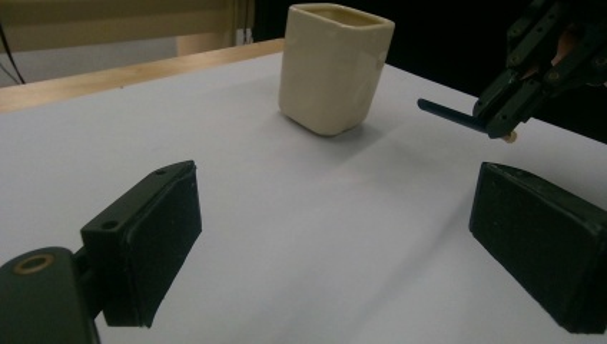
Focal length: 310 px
the spot at (161,49) depth (from camera) ... 2092mm
the spot at (474,132) minus the spot at (285,268) depth ... 186mm
more distant of the spot at (589,141) / the spot at (83,33) ... the spot at (83,33)
distance between the spot at (589,141) and the spot at (347,194) ... 381mm
lens-to-spot at (329,102) distance ... 290mm
lens-to-spot at (347,194) distance ... 256mm
the spot at (329,102) / the spot at (474,132) distance ... 206mm
